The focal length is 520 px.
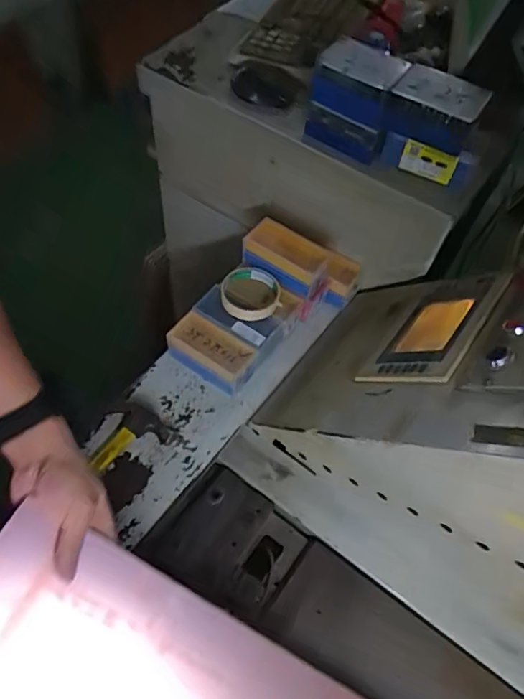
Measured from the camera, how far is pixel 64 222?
157.5cm

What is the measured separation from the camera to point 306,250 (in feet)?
2.508

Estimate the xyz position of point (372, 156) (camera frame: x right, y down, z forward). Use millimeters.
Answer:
(152, -265, 717)

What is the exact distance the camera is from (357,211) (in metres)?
0.777

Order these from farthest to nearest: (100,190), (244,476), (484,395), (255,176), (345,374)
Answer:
(100,190) → (255,176) → (244,476) → (345,374) → (484,395)

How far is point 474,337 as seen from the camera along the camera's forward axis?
1.838 ft

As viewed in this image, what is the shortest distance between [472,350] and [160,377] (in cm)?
43.2

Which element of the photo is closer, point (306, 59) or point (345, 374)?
point (345, 374)

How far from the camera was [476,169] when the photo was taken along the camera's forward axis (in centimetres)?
66.8

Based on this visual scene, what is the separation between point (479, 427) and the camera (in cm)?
46.4

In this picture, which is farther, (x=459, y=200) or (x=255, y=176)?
(x=255, y=176)

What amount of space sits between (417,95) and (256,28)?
1.268 feet

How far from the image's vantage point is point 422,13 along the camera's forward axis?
0.980m

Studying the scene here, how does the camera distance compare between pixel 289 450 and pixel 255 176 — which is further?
pixel 255 176

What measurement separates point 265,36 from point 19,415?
0.693 metres

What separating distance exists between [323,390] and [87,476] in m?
0.319

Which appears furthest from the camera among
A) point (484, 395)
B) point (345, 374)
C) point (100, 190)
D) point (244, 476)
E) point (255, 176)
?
point (100, 190)

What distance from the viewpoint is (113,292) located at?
1.617m

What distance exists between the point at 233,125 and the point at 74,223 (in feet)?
3.086

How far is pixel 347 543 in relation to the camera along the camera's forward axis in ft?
2.321

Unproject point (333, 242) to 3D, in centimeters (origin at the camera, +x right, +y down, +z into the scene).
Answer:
(11.5, -17.3, 84.2)

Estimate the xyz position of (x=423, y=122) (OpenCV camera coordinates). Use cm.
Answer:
(20.1, -28.2, 64.9)

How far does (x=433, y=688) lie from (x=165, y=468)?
0.414 metres
